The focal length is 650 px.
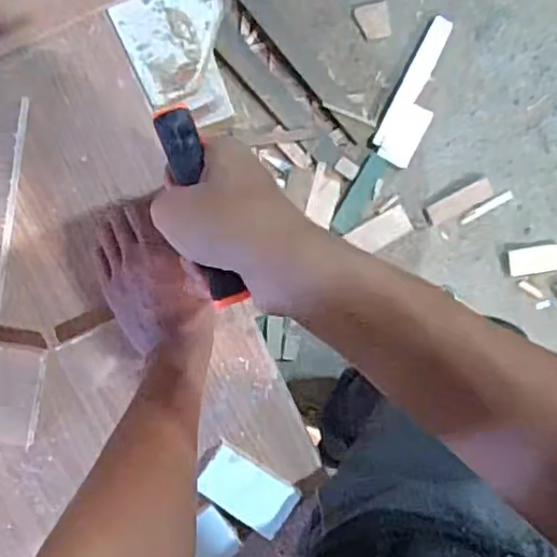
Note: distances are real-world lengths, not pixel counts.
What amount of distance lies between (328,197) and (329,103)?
179 mm

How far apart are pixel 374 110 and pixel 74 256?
839 millimetres

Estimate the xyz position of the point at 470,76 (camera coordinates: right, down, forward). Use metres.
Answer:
(0.362, -0.381, 1.237)

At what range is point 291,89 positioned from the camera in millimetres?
1240

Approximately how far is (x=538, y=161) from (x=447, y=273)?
0.893 feet

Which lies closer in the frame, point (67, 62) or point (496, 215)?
point (67, 62)

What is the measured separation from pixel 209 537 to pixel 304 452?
0.106m

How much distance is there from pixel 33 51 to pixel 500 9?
0.982 m

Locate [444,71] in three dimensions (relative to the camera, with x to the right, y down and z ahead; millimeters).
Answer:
(311, -388, 1226)

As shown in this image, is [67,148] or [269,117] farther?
[269,117]

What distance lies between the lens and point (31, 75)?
1.732ft

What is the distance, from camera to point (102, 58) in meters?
0.533

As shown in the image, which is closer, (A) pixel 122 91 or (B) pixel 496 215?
(A) pixel 122 91

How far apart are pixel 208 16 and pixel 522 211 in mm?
912

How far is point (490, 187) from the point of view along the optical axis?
49.30 inches

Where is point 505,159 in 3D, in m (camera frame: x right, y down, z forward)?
(0.434, -0.227, 1.253)

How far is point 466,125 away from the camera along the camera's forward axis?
4.070 feet

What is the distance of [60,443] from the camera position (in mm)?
558

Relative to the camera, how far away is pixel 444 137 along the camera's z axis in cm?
124.1

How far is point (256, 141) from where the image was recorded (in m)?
1.234

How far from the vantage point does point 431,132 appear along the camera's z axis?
1.239m
